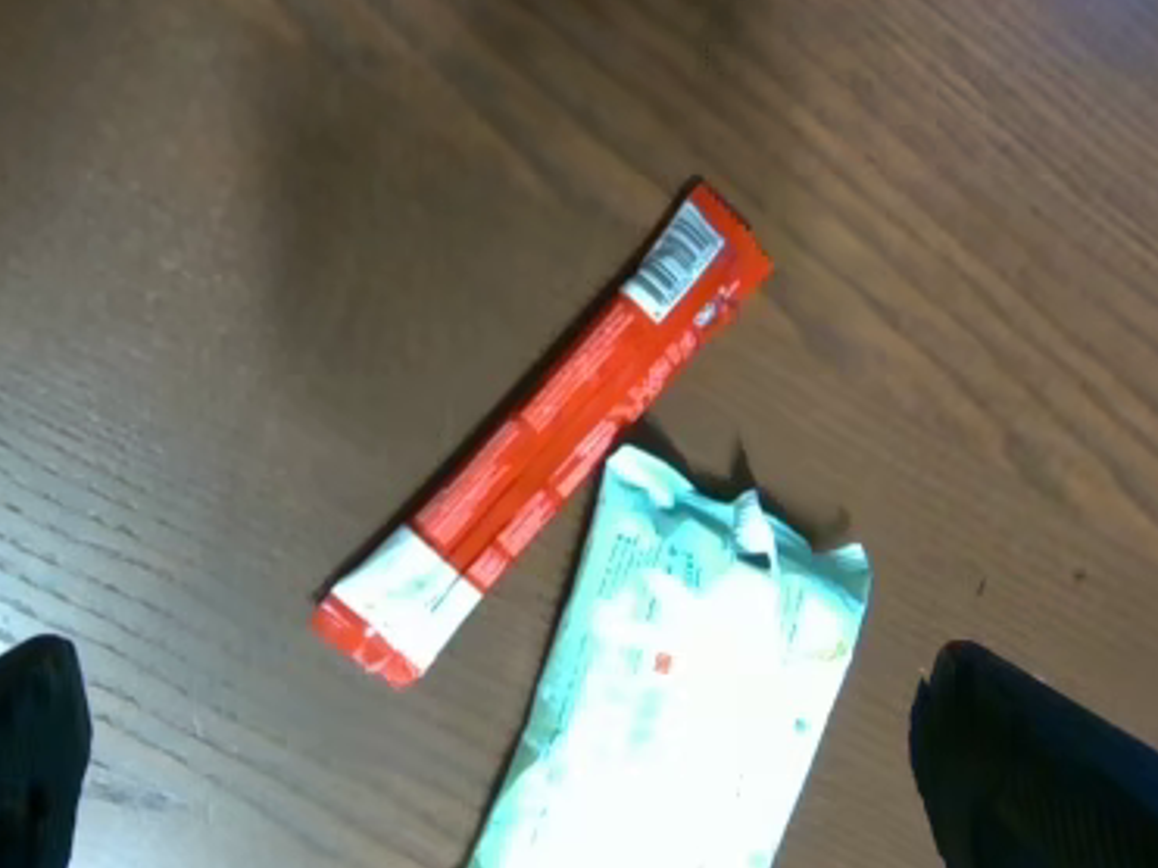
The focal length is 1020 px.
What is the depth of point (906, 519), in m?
0.31
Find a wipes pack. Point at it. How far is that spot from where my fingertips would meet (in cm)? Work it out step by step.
Where the fingertips would meet: pixel (485, 698), depth ≈ 9.5 cm
Wipes pack: pixel (713, 616), depth ≈ 25.6 cm
Ahead = object depth - fingertip depth = 25.6 - 9.5 = 16.1 cm
Right of the fingertips ≈ 5.6 cm
Down from the fingertips ≈ 3.6 cm
Straight-line distance = √(ahead² + right² + down²) = √(16.1² + 5.6² + 3.6²) = 17.4 cm
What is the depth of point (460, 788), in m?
0.27
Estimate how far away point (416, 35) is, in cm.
26.4
